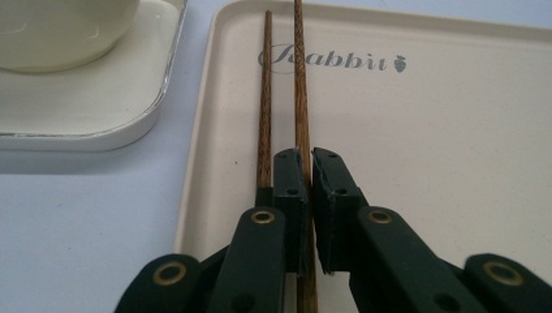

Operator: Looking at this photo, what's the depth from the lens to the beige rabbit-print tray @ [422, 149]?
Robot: 148 mm from the camera.
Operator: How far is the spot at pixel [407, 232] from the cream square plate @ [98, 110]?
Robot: 142 mm
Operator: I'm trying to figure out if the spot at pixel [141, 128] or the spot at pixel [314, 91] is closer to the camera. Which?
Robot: The spot at pixel [141, 128], by the look of it.
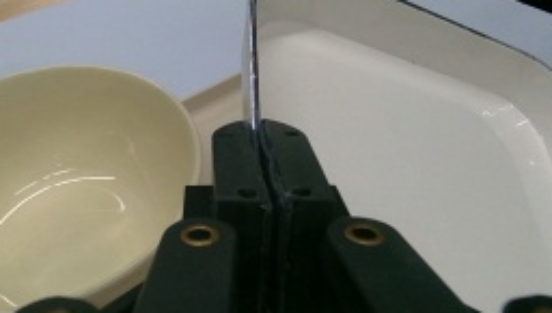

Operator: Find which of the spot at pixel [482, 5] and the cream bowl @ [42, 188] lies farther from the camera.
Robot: The spot at pixel [482, 5] lies farther out.
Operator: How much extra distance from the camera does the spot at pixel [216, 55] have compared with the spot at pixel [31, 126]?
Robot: 128 mm farther.
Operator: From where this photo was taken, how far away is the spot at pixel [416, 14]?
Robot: 201 mm or so.
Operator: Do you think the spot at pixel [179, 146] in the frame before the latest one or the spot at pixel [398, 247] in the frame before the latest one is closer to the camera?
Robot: The spot at pixel [398, 247] in the frame before the latest one is closer to the camera.
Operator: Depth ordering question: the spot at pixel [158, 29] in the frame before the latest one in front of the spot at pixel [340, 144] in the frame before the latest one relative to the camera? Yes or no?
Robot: no
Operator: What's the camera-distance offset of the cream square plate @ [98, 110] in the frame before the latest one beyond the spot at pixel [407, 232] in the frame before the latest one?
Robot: Roughly 71 mm farther from the camera.
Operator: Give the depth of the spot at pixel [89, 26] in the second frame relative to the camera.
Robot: That's 346 mm.
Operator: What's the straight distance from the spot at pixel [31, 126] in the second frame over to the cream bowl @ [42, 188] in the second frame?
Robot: Looks like 40 mm.
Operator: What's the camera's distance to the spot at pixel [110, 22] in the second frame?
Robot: Roughly 352 mm.
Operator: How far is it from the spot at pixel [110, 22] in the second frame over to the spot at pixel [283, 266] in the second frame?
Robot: Best guess: 327 mm.
